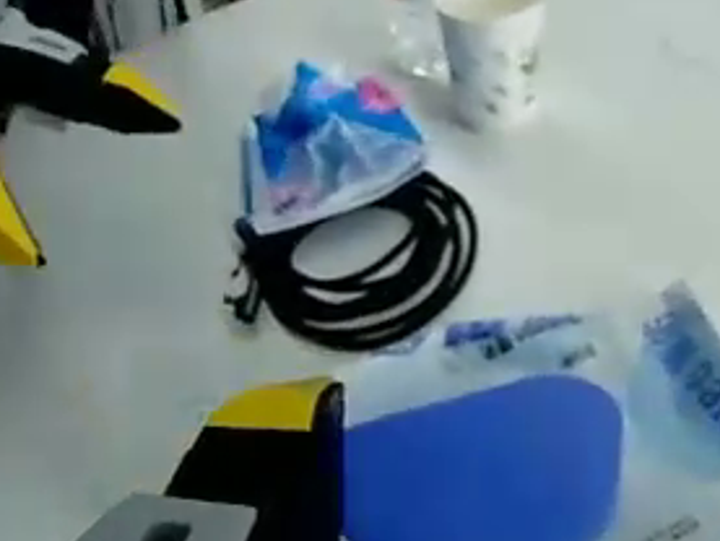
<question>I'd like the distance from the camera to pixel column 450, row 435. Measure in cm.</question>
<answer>19</answer>
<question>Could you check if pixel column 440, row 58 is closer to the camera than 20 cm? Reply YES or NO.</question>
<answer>NO.</answer>
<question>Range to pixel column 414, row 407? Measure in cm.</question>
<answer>21</answer>
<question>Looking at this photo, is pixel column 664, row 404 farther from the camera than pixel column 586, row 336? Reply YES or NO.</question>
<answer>NO.</answer>
